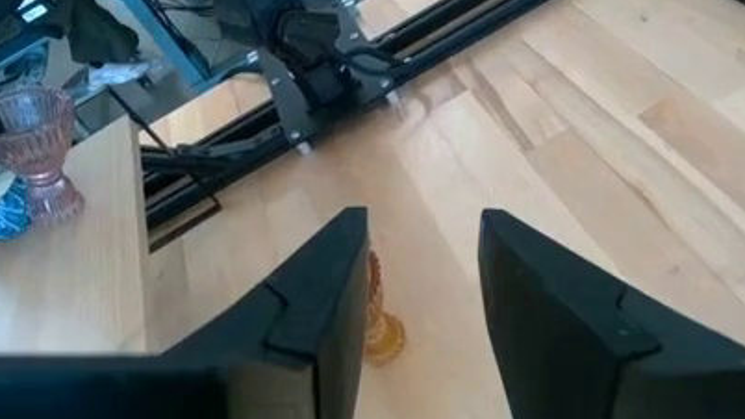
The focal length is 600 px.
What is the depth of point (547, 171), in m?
0.50
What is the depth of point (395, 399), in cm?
42.0
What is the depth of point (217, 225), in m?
0.61
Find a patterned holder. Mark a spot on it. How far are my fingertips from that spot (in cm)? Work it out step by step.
Where the fingertips would meet: at (431, 235), depth ≈ 10.9 cm
Patterned holder: at (36, 110), depth ≈ 43.9 cm
Ahead = object depth - fingertip depth = 43.9 - 10.9 = 33.0 cm
Right of the fingertips ≈ -25.9 cm
Down from the fingertips ≈ -3.5 cm
Straight-line distance = √(ahead² + right² + down²) = √(33.0² + (-25.9)² + (-3.5)²) = 42.1 cm
